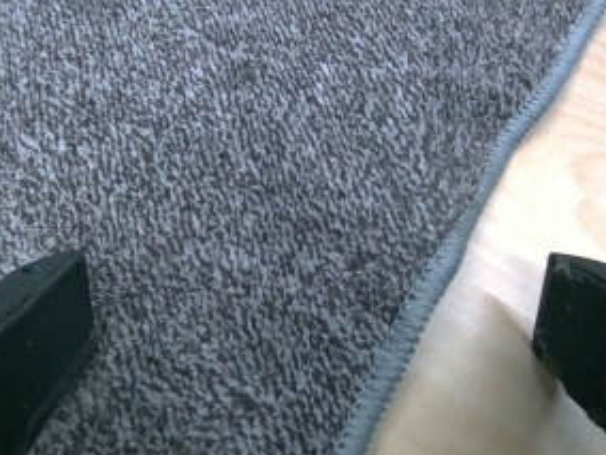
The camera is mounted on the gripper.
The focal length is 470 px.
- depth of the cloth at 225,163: 10.0 centimetres.
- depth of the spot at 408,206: 9.8 centimetres.
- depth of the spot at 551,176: 11.8 centimetres.
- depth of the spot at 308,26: 12.2 centimetres.
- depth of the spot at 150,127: 10.3 centimetres.
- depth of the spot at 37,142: 10.0 centimetres.
